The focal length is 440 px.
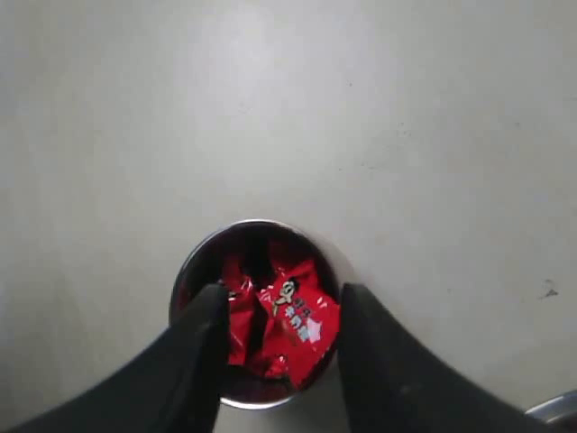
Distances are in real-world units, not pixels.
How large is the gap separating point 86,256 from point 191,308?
20.5cm

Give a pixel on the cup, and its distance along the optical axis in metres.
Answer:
[253,225], 0.173 metres

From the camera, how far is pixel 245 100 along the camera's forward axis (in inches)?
10.78

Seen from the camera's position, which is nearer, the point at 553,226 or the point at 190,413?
the point at 190,413

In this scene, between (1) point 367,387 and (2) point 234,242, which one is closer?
(1) point 367,387

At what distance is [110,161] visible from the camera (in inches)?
11.35

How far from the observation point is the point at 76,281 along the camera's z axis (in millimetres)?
274

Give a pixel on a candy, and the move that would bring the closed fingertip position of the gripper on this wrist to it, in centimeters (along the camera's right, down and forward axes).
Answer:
(299, 327), offset (0.5, 1.7, 4.7)

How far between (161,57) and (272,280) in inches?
7.30

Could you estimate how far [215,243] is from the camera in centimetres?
17.4

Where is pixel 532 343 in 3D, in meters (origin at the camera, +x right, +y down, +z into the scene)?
(0.113, 0.067, 0.207)

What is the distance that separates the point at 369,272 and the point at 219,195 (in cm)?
9.8

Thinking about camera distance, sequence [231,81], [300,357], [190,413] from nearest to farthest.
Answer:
[190,413] → [300,357] → [231,81]

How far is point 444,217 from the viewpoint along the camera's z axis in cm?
22.9

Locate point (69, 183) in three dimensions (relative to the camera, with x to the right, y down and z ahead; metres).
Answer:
(-0.142, -0.009, 0.292)

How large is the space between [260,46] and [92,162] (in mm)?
132

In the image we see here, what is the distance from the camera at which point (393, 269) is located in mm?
229

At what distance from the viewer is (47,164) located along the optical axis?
0.300 metres

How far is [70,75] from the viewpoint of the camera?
0.313 m
